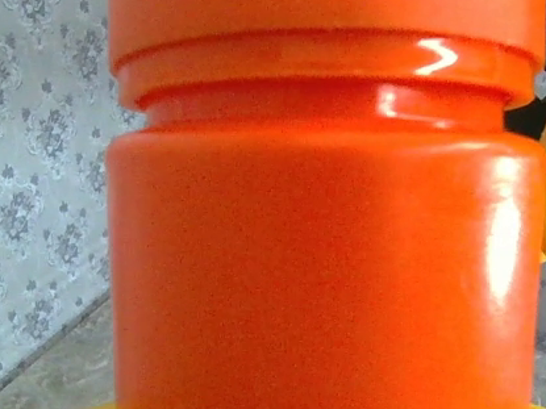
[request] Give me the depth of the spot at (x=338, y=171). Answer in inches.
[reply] 1.8 in
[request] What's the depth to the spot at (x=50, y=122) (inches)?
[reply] 20.3 in
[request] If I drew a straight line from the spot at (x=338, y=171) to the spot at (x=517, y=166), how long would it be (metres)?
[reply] 0.019 m
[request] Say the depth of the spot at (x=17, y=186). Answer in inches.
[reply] 19.6 in
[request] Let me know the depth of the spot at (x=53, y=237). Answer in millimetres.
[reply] 559 mm
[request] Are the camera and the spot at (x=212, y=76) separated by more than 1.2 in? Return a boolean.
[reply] True
